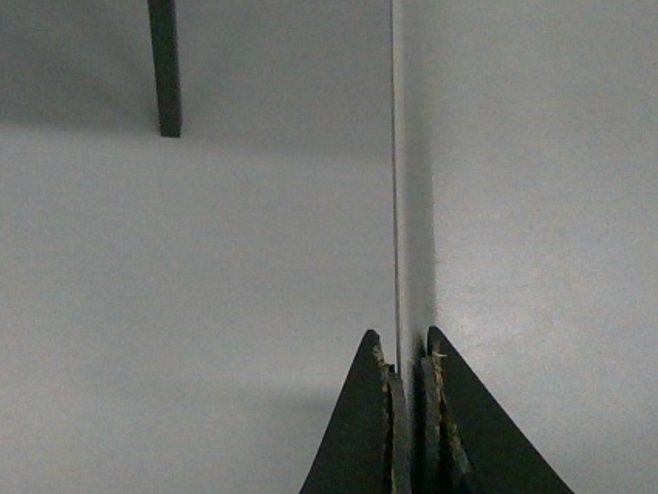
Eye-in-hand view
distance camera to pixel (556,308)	4.2 inches
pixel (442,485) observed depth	3.3 inches
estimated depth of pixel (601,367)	4.2 inches
